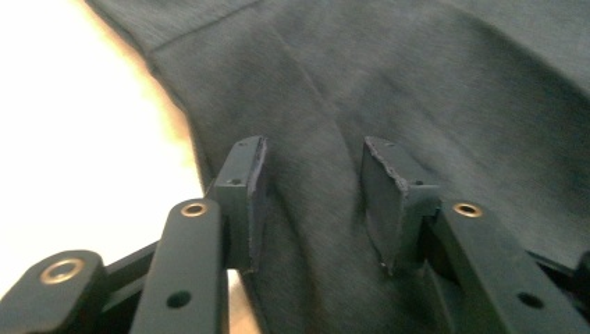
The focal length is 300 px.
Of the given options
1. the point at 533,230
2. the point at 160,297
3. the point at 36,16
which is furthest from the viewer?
the point at 36,16

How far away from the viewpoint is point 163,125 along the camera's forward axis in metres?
0.114

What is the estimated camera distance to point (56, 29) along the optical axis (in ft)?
0.469

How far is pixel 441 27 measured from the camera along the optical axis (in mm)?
148

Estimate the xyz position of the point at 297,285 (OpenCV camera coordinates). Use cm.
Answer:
(0.1, 3.7, 9.3)

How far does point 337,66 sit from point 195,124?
6.8 cm

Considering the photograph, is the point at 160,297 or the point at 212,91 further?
the point at 212,91

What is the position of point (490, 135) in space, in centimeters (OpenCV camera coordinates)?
(8.0, -1.2, 12.2)

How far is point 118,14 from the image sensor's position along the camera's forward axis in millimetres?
133

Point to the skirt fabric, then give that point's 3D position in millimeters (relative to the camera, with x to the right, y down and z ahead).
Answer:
(433, 91), at (61, -33, 131)

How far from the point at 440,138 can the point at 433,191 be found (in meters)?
0.054

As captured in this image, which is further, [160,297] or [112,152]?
[112,152]

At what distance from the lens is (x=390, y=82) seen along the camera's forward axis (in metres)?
0.132

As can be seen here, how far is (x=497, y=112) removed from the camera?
0.126 m

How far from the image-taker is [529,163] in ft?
0.378

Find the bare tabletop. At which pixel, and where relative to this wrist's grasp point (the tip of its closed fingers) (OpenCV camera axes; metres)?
(75, 139), offset (-0.099, -0.017, 0.009)

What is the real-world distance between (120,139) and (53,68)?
52 mm

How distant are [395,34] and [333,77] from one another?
4.4 cm

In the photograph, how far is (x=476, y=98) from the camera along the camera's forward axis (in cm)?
13.0
